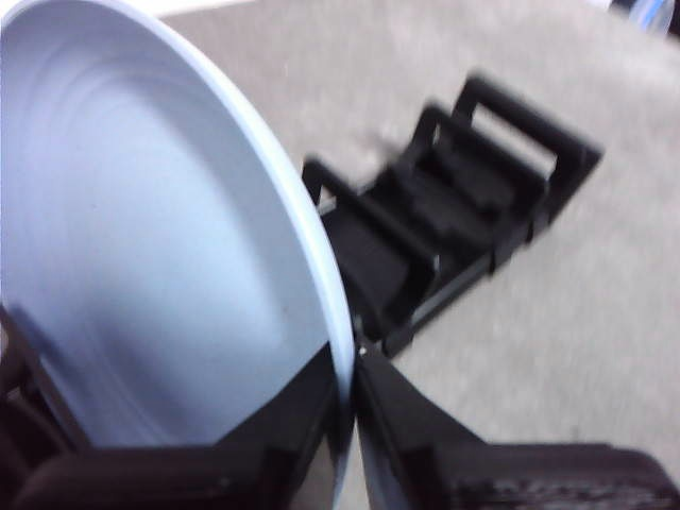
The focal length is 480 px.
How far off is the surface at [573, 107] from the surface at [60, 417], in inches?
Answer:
21.1 in.
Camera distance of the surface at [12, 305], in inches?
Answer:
8.1 in.
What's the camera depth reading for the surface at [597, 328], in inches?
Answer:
13.4 in.
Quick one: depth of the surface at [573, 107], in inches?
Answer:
20.6 in.
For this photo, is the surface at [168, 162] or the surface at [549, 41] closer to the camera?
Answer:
The surface at [168, 162].
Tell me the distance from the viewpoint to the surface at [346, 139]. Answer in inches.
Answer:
16.9 in.
